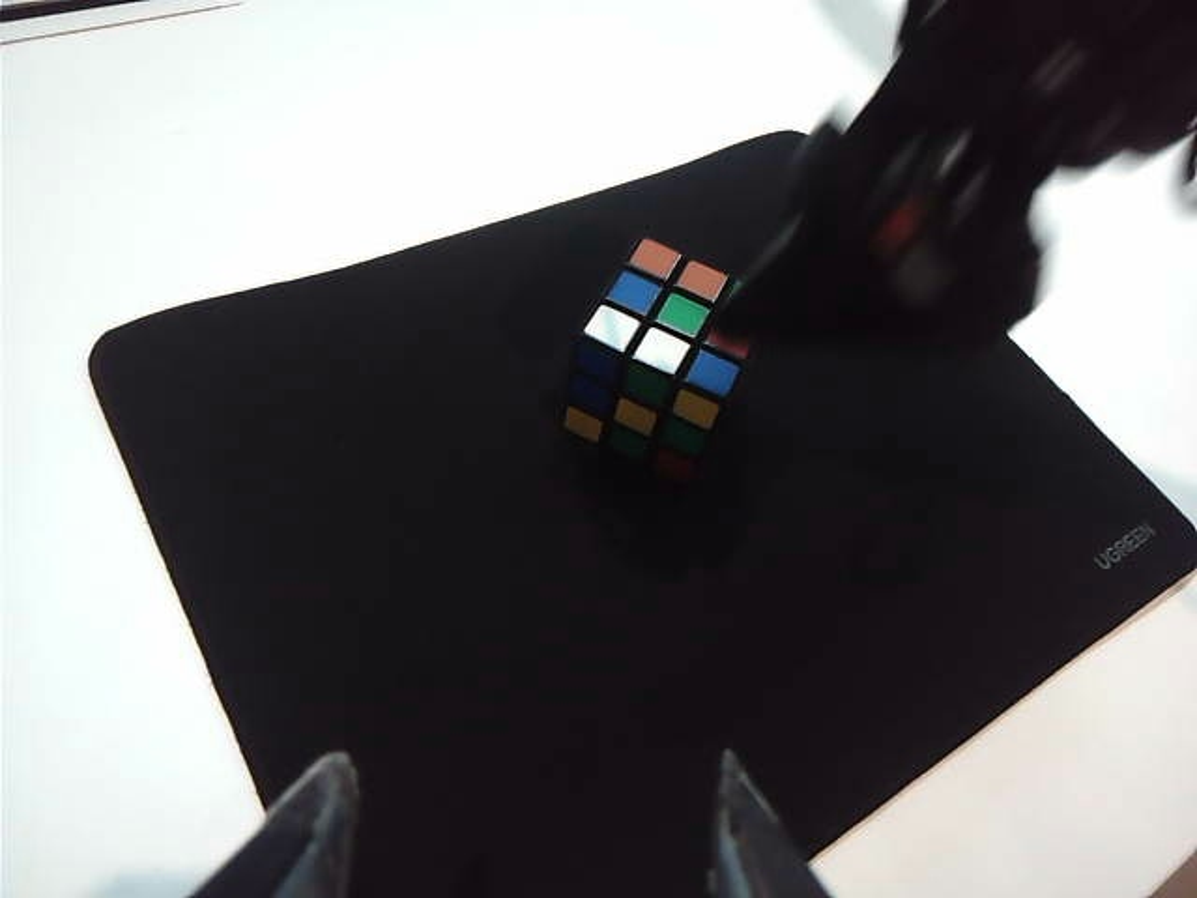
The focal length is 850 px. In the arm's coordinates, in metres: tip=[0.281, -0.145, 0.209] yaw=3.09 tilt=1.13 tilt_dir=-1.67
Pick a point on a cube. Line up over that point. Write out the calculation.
Cube: pixel (655, 365)
Where the gripper would land: below the image
Gap right in the image ≈ 0.033 m
Gap up in the image ≈ 0.167 m
Image right, in the arm's axes = (cos(yaw), sin(yaw)) = (cos(3.09), sin(3.09)) = (-0.999, 0.052)
Image up, in the arm's axes = (-sin(yaw), cos(yaw)) = (-0.052, -0.999)
Move = gap right × image right + gap up × image up = 0.033 × (-0.999, 0.052) + 0.167 × (-0.052, -0.999) = (-0.042, -0.165) m
Goal = tip + move = (0.281, -0.145) + (-0.042, -0.165) = (0.239, -0.310) m
Distance to move = √((-0.042)² + (-0.165)²) = 0.170 m
Lined up already (within 0.02 m)? 0.170 ≥ 0.02, so no
